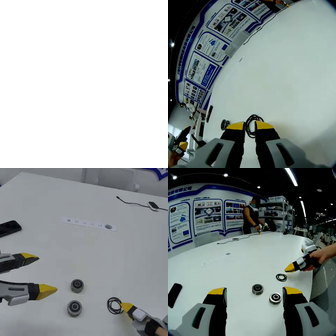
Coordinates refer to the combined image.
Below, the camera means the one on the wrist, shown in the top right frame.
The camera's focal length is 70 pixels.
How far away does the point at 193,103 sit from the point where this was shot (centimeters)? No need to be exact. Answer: 270 cm
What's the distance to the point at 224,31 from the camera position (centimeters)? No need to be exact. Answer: 155 cm
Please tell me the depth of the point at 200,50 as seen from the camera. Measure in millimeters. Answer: 1670 mm
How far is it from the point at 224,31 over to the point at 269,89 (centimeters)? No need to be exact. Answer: 214 cm
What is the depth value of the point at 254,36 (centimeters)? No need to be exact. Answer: 64 cm
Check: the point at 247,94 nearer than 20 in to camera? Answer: yes
